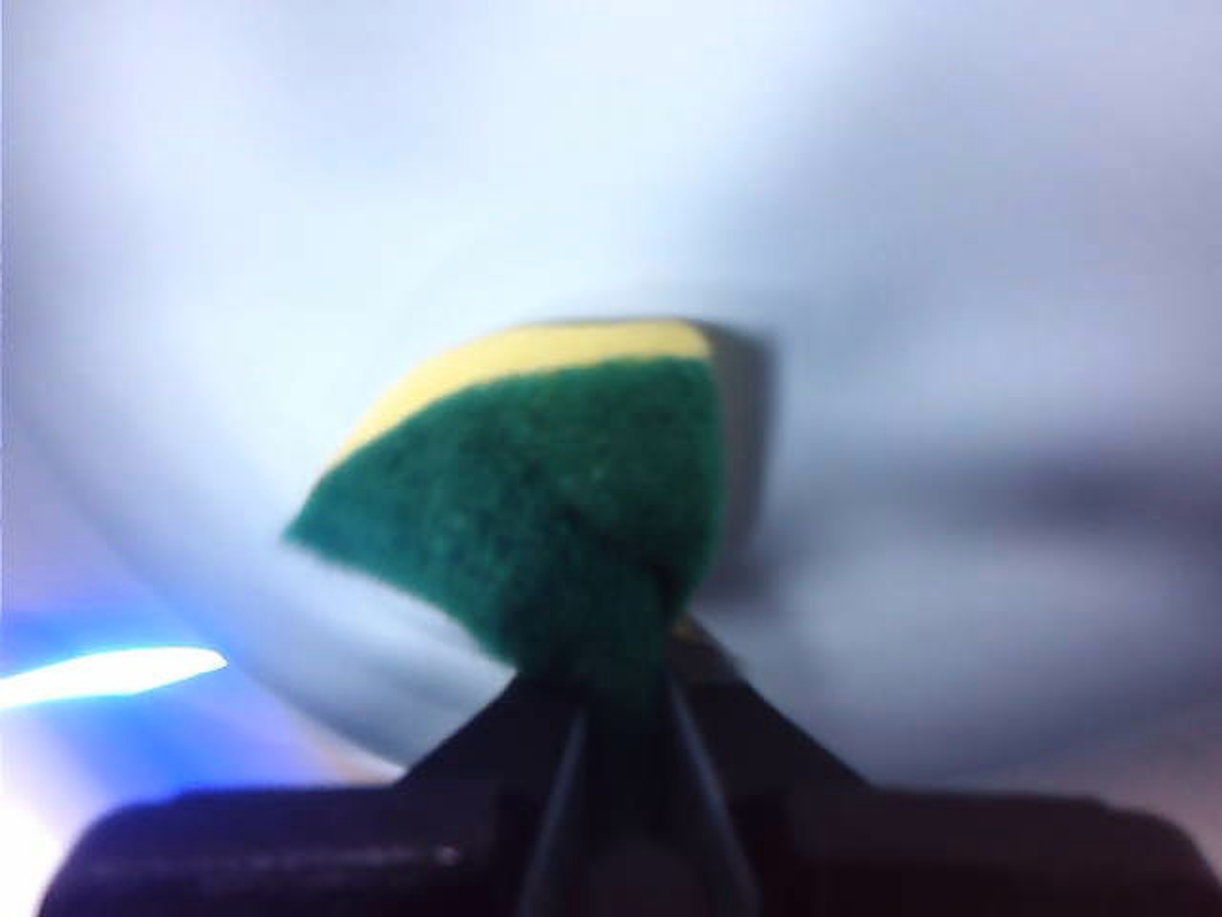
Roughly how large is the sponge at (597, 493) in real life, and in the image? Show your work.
Actual size ≈ 5.4 cm
Opposite edges: (403, 381), (708, 557)
Apparent size = √((708 - 403)² + (557 - 381)²) = 352 px
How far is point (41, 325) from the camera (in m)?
0.14
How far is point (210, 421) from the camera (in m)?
0.15
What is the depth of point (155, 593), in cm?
17.9
